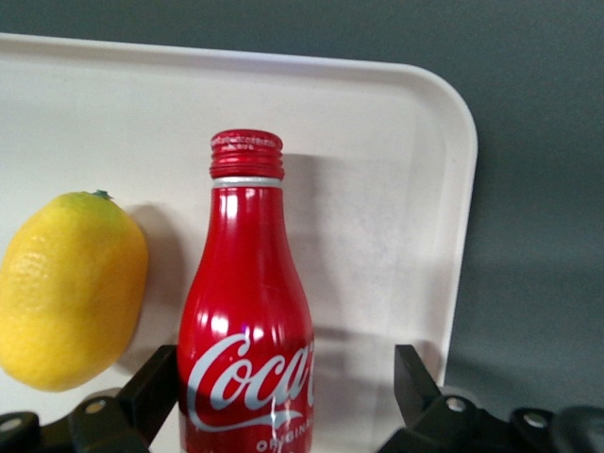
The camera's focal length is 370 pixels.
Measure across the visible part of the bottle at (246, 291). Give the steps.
Physical span ≈ 4.1 cm
Endpoints: (190, 291), (303, 291)
Apparent span = 303 − 190 = 113 px
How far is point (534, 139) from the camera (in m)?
0.161
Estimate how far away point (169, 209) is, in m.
0.180
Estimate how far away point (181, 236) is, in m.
0.179
